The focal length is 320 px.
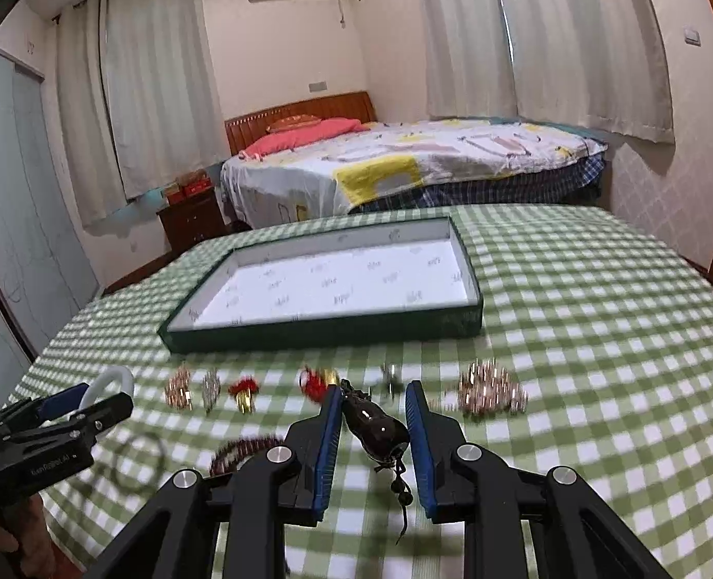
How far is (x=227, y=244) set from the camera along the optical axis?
2.240ft

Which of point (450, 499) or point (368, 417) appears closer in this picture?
point (450, 499)

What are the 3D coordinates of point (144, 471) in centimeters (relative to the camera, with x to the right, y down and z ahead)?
(-17.8, 14.3, 18.3)

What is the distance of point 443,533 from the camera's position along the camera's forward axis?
4.88 inches

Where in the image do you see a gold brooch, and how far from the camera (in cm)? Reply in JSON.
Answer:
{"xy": [492, 390], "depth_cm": 18.6}

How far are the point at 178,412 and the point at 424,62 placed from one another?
2638 mm

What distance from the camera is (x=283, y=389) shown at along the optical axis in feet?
0.80

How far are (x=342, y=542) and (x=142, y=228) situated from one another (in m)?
2.80

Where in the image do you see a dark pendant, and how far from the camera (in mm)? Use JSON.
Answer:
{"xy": [378, 429], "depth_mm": 108}

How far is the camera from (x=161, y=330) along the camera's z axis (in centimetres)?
30.5

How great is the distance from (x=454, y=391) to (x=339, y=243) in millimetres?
292

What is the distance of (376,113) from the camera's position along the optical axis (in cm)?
275.4

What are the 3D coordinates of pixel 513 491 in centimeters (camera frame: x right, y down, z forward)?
(3.6, 4.7, 5.6)

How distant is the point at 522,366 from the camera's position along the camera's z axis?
211 millimetres

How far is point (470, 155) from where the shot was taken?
0.82 metres

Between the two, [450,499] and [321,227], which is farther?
[321,227]

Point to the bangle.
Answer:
(112,380)

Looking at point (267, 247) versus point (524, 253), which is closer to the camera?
point (524, 253)

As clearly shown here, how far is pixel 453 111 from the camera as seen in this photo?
1.87 metres

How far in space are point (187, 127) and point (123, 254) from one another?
1168mm
